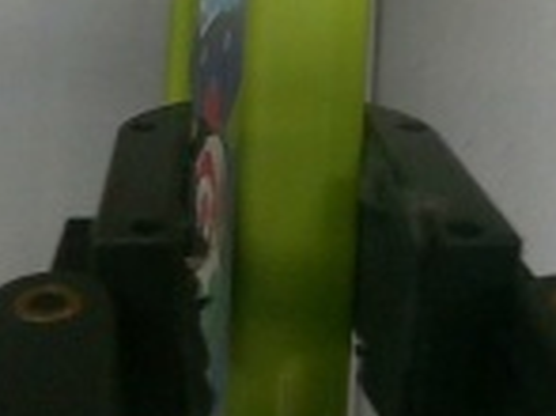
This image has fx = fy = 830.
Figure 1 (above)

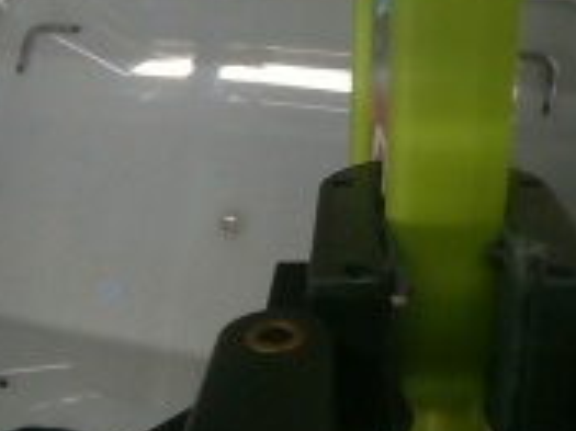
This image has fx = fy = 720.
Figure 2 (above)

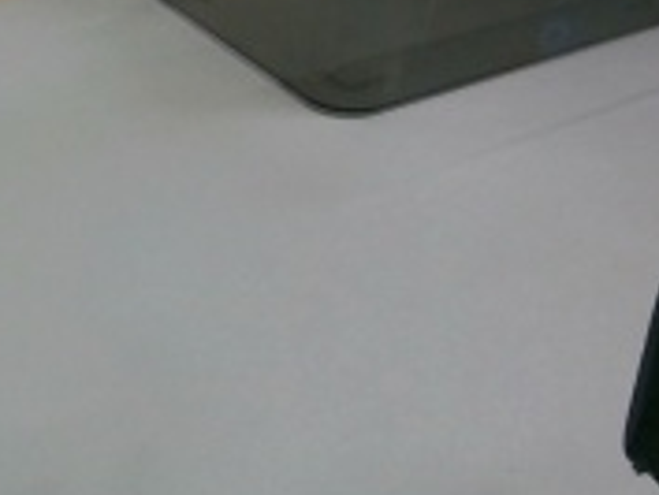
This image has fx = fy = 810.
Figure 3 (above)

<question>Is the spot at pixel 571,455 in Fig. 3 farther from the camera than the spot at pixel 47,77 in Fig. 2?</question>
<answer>no</answer>
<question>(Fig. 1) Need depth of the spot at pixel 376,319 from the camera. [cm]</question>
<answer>8.3 centimeters</answer>
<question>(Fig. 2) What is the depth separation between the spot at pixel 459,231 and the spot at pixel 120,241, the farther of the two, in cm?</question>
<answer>16.5 centimeters</answer>
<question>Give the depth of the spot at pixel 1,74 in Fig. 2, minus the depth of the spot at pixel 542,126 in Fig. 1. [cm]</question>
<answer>9.7 centimeters</answer>
